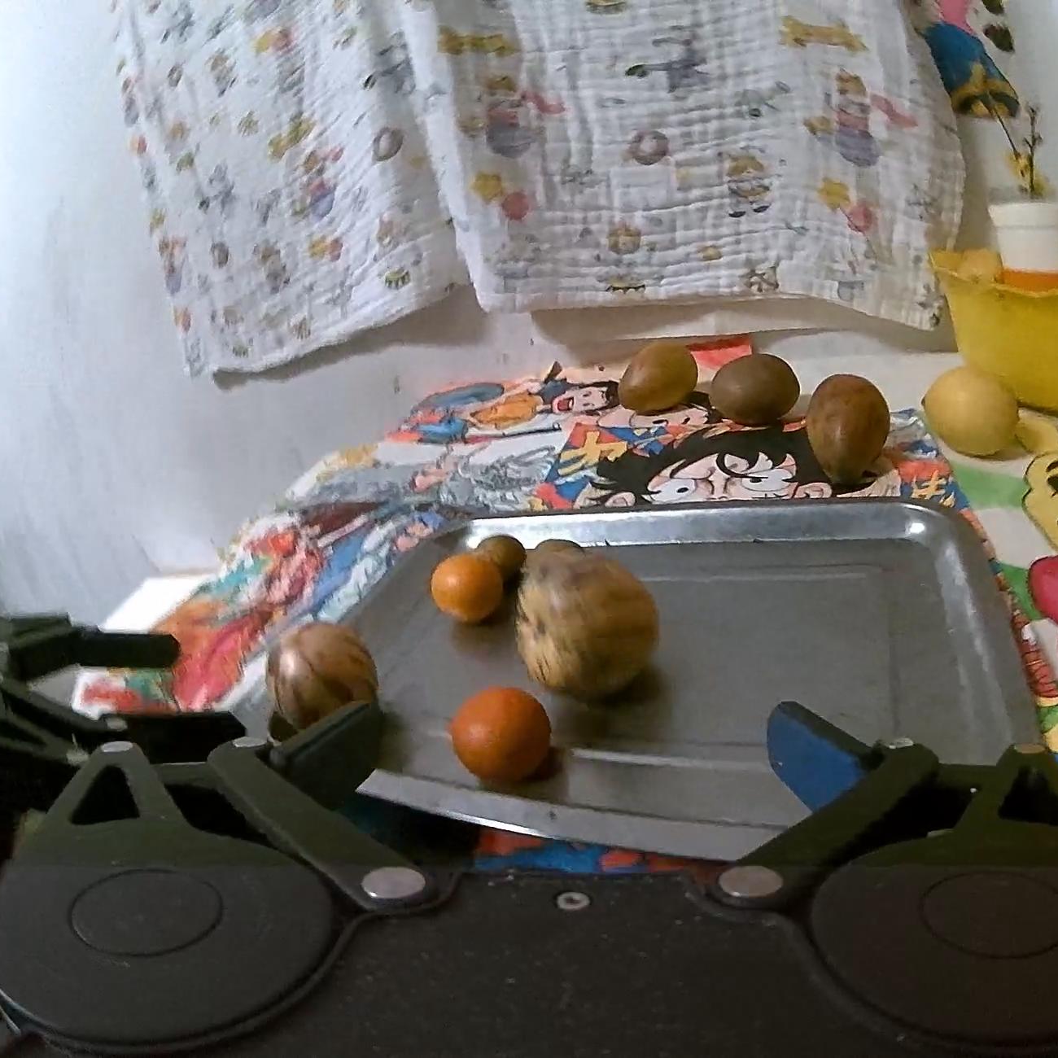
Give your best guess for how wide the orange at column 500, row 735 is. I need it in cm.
~3.4 cm
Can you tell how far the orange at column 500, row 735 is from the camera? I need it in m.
~0.191 m
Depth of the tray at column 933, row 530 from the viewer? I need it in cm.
~24.8 cm
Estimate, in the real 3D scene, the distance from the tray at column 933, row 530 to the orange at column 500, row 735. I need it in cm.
~21.2 cm
